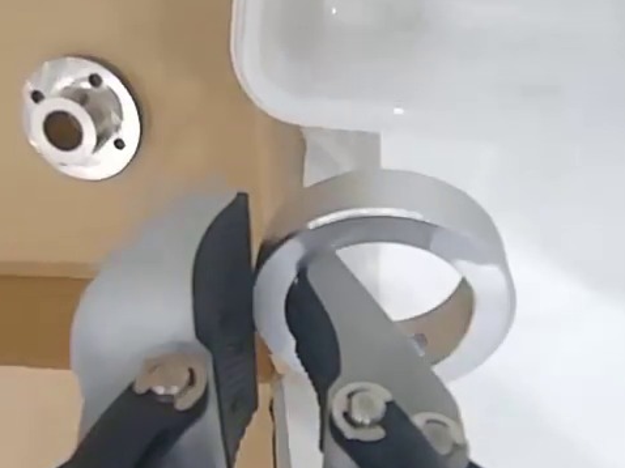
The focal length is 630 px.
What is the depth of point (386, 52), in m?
0.250
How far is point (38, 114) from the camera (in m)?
0.267
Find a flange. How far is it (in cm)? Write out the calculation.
Pixel: (83, 118)
Opposite edges: (82, 56), (82, 181)
Span in the image = 181 - 56 = 125 px
Physical span ≈ 5.6 cm
Distance from the camera = focal length * physical span / span in the image = 630 * 5.6 / 125 = 28.2 cm
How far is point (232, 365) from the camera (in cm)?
11.8
